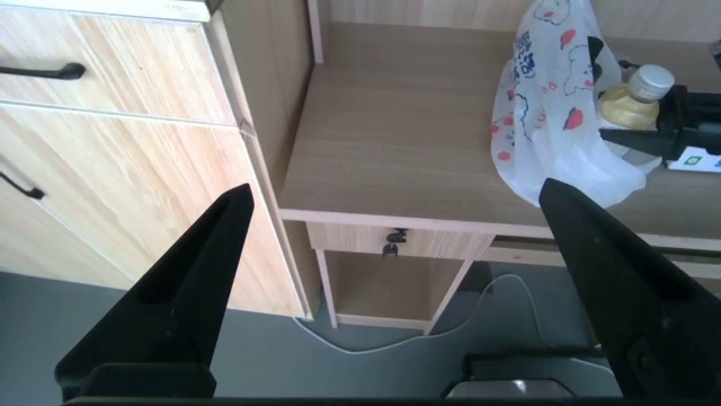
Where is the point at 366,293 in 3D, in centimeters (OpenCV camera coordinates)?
(3.3, 22.8, 102.7)

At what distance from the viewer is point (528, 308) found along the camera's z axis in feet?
3.661

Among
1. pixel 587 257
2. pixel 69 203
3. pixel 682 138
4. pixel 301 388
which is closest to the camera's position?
pixel 587 257

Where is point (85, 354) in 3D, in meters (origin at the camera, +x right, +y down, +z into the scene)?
(-0.051, 0.027, 0.072)

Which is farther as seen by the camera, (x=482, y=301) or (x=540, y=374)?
(x=482, y=301)

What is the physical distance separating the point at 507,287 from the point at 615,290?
115.7 centimetres

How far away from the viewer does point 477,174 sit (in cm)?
53.0

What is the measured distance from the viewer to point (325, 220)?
1.665 feet

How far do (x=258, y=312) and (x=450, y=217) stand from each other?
0.802 metres

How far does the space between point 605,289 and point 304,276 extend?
2.549 ft

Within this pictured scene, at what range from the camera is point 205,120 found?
1.409 feet

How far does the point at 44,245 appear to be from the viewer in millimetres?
854

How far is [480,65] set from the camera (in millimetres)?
675

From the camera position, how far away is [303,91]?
645 millimetres

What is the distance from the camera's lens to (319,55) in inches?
25.78

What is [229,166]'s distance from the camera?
49.6cm

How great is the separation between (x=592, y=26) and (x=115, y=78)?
0.592m

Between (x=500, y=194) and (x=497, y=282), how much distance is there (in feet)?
2.425

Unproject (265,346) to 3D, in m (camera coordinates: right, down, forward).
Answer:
(-0.249, 0.383, 1.060)

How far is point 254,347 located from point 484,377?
63.7cm

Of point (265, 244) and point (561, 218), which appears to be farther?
point (265, 244)

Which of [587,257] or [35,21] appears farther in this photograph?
[35,21]

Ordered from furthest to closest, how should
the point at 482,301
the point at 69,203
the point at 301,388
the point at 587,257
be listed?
the point at 482,301, the point at 301,388, the point at 69,203, the point at 587,257
